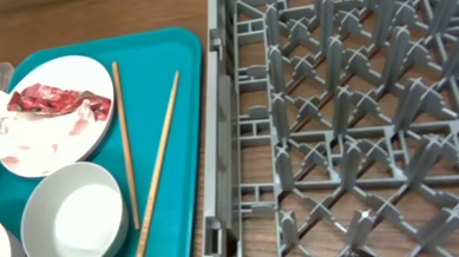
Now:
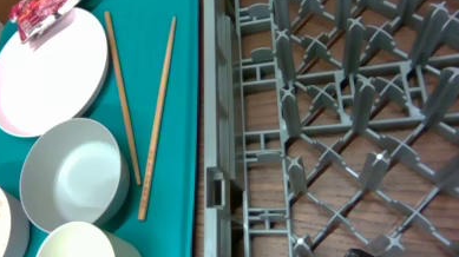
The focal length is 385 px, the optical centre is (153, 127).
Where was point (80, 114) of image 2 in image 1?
[84, 158]
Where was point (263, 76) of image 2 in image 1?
[259, 131]
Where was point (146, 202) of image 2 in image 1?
[144, 246]
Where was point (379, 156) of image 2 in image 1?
[364, 213]
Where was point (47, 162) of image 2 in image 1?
[50, 202]
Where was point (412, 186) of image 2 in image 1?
[396, 243]
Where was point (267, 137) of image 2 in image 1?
[261, 189]
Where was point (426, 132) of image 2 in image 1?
[409, 193]
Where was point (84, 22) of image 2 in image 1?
[92, 71]
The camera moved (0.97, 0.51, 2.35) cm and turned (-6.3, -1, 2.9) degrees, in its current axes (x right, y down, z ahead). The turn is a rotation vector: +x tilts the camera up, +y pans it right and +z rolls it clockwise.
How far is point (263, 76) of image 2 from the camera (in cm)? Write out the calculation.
In image 1: (259, 131)
Lens distortion: small
Corrected for the turn = (259, 131) rotated by (6.3, 1, -2.9) degrees = (266, 83)
Parallax in y = 83 - 76 = 7 px, too small to triangulate
Depth by eye ≈ 38.6 cm
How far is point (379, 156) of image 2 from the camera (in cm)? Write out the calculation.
In image 1: (364, 213)
Lens distortion: small
Corrected for the turn = (364, 213) rotated by (6.3, 1, -2.9) degrees = (372, 159)
Parallax in x = 372 - 379 = -7 px, too small to triangulate
Depth by eye ≈ 24.0 cm
